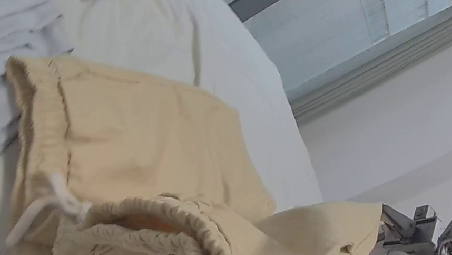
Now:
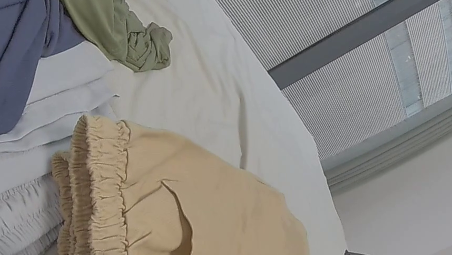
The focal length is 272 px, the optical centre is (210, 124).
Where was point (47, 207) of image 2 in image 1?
[3, 106]
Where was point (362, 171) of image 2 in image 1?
[329, 100]
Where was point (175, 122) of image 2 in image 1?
[124, 42]
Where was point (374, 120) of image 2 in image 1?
[339, 50]
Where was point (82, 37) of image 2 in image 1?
out of view
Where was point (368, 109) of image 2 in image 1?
[333, 38]
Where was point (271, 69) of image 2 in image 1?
[234, 1]
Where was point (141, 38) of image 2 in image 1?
out of view
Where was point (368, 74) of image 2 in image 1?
[332, 4]
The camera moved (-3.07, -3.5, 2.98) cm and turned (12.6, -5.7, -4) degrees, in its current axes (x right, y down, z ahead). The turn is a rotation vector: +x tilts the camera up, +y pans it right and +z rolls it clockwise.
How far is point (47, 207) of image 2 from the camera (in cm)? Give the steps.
Match in image 1: (3, 106)
Lens distortion: too large to triangulate
Estimated depth ≈ 14.4 cm
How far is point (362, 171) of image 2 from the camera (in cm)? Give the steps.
Match in image 1: (329, 100)
Lens distortion: too large to triangulate
Estimated depth ≈ 191.8 cm
